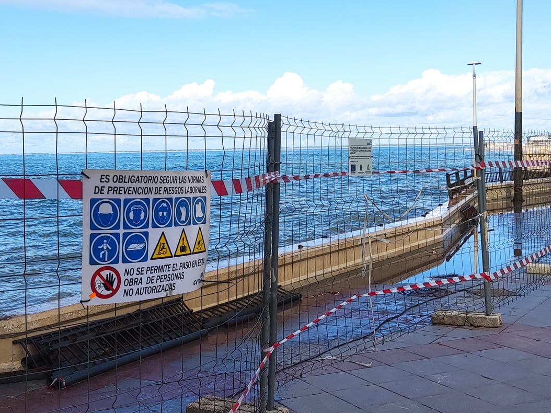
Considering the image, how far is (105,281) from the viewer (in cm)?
376

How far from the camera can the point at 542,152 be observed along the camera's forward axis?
60.1ft

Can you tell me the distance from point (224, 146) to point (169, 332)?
325 centimetres

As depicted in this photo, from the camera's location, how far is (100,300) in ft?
12.5

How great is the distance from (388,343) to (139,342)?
269 cm

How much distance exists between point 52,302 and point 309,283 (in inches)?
168

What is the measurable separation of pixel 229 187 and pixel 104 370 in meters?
3.08

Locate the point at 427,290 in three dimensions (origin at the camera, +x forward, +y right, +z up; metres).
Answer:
(11.17, 2.37, -1.32)

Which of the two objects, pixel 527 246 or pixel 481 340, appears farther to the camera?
pixel 527 246

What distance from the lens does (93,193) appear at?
12.1 feet

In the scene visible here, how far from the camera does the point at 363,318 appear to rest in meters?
9.30

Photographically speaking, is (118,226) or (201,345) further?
(201,345)

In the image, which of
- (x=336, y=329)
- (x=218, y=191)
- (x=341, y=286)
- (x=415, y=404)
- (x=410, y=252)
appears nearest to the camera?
(x=218, y=191)

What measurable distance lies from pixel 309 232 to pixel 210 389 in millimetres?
6219

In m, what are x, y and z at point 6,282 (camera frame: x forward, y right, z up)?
(13.17, -5.14, -1.46)

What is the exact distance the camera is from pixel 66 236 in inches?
819

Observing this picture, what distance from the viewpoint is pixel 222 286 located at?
9.45 m

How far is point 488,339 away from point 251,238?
309cm

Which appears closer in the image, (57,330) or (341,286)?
(57,330)

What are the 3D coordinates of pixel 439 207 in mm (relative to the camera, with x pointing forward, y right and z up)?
(20971, 4796, -27)

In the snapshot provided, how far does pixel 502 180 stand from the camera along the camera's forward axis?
2442 cm

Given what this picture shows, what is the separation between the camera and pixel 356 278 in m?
12.0

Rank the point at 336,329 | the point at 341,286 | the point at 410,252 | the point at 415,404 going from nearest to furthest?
the point at 415,404
the point at 336,329
the point at 341,286
the point at 410,252
